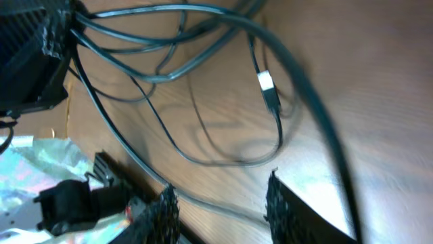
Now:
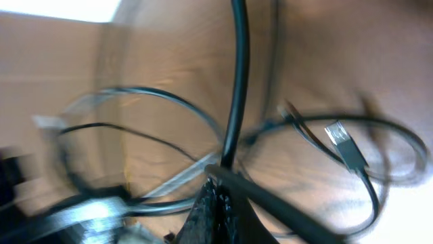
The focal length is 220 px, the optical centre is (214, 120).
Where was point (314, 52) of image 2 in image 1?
[284, 19]
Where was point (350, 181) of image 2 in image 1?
[271, 125]
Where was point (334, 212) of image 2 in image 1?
[252, 146]
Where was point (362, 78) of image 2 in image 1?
[308, 50]
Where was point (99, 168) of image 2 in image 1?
hidden
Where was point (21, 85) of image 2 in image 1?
out of view
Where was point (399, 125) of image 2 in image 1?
[316, 90]
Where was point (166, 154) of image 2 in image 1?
[121, 76]
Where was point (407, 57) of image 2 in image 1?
[339, 43]
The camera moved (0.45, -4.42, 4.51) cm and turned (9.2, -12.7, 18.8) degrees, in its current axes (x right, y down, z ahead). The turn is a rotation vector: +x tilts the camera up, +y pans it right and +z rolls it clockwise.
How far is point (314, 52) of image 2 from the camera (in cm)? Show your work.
Same point in image 1: (284, 19)
Lens distortion: small
With the camera's turn undone = (284, 19) rotated by (-9.2, 12.7, -18.8) degrees = (302, 28)
Shift in y = 28 - 52 = -24 px
Pixels from centre = 28 - 120 = -92 px
Depth = (focal length · move down - pixels from centre · move ahead) / shift = (220 · (-4.42) - (-92) · 4.51) / (-24) = (-972.4 - (-414.92)) / (-24) = -557.48 / (-24) = 23.2 cm
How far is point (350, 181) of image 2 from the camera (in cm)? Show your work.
Same point in image 1: (271, 125)
Lens distortion: small
With the camera's turn undone = (271, 125) rotated by (-9.2, 12.7, -18.8) degrees = (332, 133)
Shift in y = 133 - 181 = -48 px
Pixels from centre = 133 - 120 = 13 px
Depth = (focal length · move down - pixels from centre · move ahead) / shift = (220 · (-4.42) - 13 · 4.51) / (-48) = (-972.4 - 58.63) / (-48) = -1031.03 / (-48) = 21.5 cm
